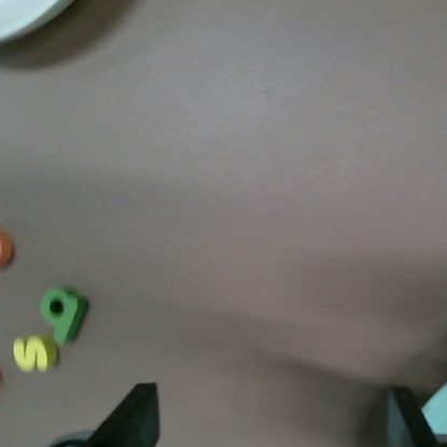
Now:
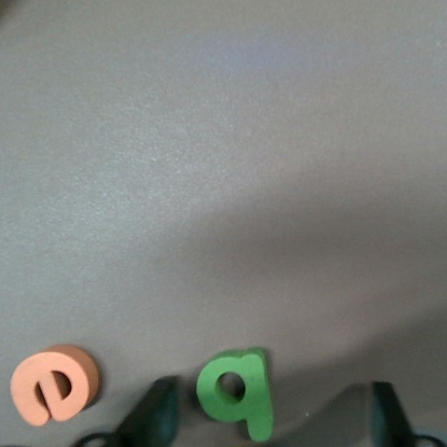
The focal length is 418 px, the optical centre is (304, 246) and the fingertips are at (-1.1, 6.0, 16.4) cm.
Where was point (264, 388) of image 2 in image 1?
[69, 318]
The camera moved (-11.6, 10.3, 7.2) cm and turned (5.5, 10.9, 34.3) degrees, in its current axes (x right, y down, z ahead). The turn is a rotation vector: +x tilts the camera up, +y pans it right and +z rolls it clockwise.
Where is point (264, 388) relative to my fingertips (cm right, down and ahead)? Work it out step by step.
In image 1: (69, 318)
Lens distortion: small
Without the rotation = (69, 318) rotated by (-5.5, -10.9, -34.3) degrees = (57, 537)
Parallax in x = 57 - 264 = -207 px
Pixels from centre = 57 - 304 = -247 px
Depth = (focal length * move right - pixels from centre * move ahead) / parallax = (418 * (-11.6) - (-247) * 7.2) / (-207) = (-4848.8 - (-1778.4)) / (-207) = -3070.4 / (-207) = 14.8 cm
Right of the camera = (x - centre x) * depth / focal length = (264 - 304) * 14.8 / 418 = -1.4 cm
Down from the camera = (y - centre y) * depth / focal length = (388 - 246) * 14.8 / 418 = 5.0 cm
From the fingertips = (right, down, depth) - fingertips = (-1.4, 5.0, 14.8) - (-1.1, 6.0, 16.4) = (-0.3, -1.0, -1.6) cm
Between the fingers? maybe
